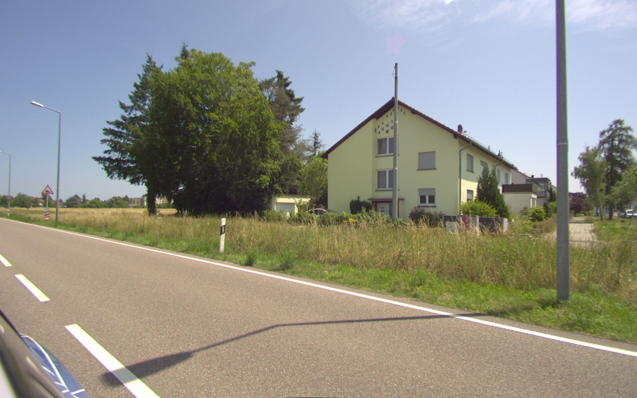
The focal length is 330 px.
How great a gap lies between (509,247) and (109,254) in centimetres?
1079

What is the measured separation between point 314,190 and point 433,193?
16356mm

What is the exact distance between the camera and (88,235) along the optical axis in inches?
660

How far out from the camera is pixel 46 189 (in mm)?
27354

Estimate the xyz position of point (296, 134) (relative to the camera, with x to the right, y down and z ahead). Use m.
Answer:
(-2.31, -8.45, 45.21)

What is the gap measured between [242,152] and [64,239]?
51.8 feet

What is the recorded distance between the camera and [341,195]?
1146 inches

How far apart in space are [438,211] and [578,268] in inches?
771

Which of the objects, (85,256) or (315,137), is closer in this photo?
(85,256)

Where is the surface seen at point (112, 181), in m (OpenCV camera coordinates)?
(-26.40, -2.14, 43.57)

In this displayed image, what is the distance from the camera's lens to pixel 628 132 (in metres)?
52.1

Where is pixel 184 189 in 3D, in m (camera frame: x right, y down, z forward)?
(-13.70, -0.90, 35.26)

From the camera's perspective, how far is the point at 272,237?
10.6m

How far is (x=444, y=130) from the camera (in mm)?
24218

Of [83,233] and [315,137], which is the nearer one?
[83,233]

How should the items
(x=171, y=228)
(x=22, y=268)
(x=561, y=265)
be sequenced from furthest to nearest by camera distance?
(x=171, y=228) > (x=22, y=268) > (x=561, y=265)

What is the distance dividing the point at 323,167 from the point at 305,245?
27.4m

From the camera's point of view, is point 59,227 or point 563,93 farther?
point 59,227

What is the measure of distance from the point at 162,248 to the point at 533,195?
37.3m

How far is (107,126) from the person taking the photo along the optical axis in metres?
43.7

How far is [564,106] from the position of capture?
15.4 feet

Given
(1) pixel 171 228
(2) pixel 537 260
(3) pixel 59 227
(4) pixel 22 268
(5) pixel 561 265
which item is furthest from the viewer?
(3) pixel 59 227

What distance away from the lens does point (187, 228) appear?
13.8m
